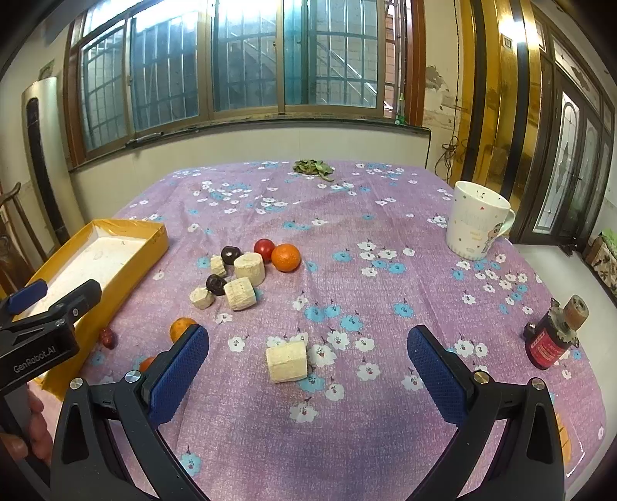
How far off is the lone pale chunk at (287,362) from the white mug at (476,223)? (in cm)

30.5

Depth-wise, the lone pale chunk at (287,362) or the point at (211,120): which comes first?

lone pale chunk at (287,362)

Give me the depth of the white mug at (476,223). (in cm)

27.3

